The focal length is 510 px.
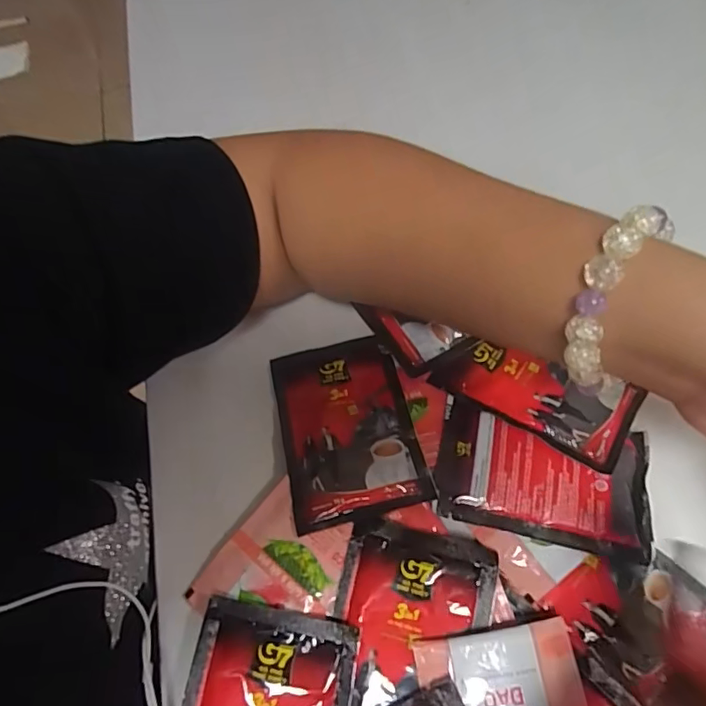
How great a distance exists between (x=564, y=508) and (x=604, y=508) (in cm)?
1.9

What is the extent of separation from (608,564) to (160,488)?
216 millimetres

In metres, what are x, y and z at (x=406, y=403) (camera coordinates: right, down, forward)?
(0.029, 0.027, 0.271)

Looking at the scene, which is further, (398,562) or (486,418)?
(486,418)

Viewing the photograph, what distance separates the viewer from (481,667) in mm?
209

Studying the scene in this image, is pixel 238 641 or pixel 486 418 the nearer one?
pixel 238 641

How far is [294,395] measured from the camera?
0.273 m

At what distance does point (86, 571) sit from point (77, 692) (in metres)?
0.044

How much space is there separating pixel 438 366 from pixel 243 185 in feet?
0.454

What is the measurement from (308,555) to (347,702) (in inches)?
2.34

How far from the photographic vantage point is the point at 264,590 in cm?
23.1

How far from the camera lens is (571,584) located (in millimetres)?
228

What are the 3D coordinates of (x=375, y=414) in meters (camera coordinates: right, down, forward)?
(0.012, 0.032, 0.264)

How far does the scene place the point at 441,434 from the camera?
263 mm

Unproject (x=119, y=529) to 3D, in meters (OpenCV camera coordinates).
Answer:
(-0.102, 0.077, 0.222)

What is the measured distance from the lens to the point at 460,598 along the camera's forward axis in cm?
22.5

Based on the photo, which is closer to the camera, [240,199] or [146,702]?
[146,702]

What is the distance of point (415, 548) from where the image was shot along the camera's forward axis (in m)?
0.233

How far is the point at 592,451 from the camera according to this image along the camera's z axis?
0.248 metres

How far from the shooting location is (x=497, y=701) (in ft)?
0.668

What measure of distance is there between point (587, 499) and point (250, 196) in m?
0.217
